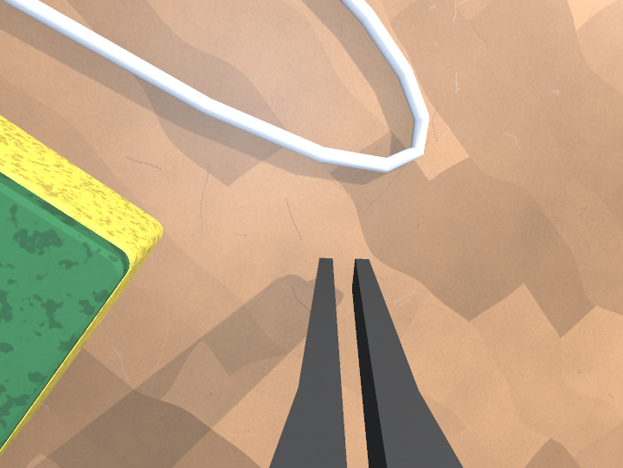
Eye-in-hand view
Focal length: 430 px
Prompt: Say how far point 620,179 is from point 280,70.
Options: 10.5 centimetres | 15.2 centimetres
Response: 10.5 centimetres

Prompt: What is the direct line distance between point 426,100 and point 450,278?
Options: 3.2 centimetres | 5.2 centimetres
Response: 5.2 centimetres

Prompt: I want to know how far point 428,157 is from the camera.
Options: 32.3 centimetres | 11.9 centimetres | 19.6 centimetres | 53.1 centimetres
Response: 11.9 centimetres

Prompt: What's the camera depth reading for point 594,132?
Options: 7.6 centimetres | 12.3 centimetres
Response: 12.3 centimetres

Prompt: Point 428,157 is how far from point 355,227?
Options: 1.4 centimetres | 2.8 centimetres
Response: 2.8 centimetres

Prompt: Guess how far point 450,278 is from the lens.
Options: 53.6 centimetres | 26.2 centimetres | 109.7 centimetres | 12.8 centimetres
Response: 12.8 centimetres

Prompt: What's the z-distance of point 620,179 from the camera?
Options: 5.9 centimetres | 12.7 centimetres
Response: 12.7 centimetres

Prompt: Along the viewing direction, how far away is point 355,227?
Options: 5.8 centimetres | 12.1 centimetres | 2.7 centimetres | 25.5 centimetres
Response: 12.1 centimetres

